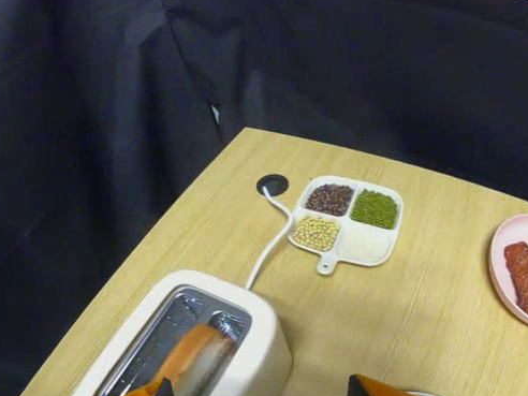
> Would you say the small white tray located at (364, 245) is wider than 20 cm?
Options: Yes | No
No
